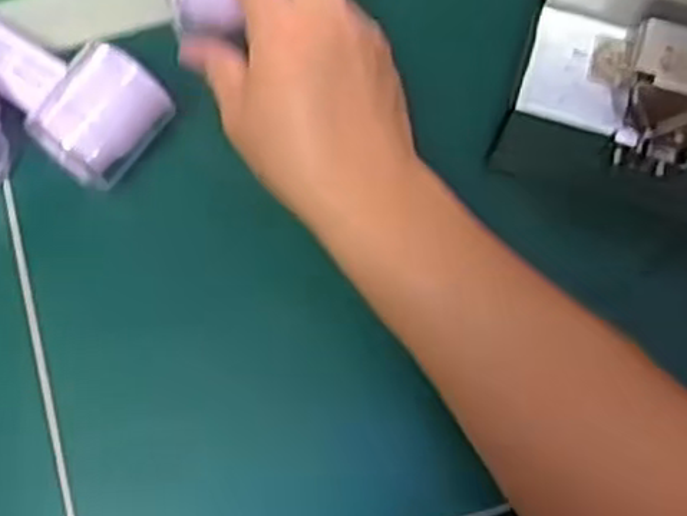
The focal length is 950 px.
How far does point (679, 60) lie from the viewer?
41.6 cm

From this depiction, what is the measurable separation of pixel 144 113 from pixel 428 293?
0.562 feet

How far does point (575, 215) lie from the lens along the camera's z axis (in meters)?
0.49

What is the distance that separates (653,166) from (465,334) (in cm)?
12.0

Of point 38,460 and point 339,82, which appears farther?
point 38,460

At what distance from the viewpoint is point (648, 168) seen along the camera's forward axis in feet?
1.48

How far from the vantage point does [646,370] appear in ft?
1.38

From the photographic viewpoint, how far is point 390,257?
0.42 m

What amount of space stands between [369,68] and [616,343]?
159 millimetres

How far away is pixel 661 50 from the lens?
418 millimetres

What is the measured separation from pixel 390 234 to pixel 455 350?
0.06 m

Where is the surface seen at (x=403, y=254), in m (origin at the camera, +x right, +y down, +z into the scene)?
(0.026, -0.002, 0.421)

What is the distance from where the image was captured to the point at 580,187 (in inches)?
18.70

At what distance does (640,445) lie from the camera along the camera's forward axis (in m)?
0.41

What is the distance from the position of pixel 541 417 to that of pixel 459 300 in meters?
0.06

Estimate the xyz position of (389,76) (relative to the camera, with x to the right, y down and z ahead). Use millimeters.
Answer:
(21, -83, 427)

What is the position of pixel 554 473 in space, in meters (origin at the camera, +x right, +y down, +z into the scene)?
(0.088, 0.089, 0.425)

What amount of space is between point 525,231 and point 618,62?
4.26 inches

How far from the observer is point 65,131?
1.515ft

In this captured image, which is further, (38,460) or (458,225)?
(38,460)

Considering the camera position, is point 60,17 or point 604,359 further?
point 60,17
